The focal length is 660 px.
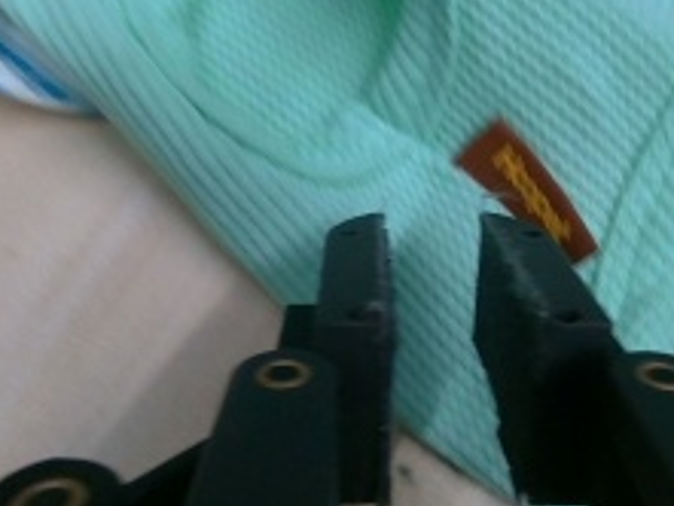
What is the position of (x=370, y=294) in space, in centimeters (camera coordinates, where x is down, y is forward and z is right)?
(0.5, 7.9, 0.4)

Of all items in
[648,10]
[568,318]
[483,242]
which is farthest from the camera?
[648,10]

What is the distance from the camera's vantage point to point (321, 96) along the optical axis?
119 millimetres

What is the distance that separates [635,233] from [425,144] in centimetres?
4.0

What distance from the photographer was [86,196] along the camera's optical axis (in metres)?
0.127

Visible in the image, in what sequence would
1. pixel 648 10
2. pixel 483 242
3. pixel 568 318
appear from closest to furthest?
pixel 568 318
pixel 483 242
pixel 648 10

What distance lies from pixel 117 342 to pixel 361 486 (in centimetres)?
6.0

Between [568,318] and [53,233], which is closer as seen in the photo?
[568,318]

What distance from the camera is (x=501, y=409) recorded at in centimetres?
8.6

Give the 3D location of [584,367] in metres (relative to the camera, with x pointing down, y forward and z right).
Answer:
(0.013, 0.073, 0.028)

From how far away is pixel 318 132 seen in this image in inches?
4.50

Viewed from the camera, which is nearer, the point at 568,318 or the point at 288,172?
the point at 568,318

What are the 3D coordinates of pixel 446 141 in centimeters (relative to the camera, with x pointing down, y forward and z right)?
(-2.0, 11.5, 1.9)

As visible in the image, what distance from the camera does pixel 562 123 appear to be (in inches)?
4.39

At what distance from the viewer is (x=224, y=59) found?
0.390 ft

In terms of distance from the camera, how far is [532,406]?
0.245ft

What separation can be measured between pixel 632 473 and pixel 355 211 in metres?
0.059

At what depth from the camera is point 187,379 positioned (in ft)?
0.388

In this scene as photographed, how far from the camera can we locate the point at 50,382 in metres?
0.116

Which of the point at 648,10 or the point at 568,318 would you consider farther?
the point at 648,10

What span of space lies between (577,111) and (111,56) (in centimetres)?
7.9

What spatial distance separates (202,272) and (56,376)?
30 millimetres

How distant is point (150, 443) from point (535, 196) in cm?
7.8
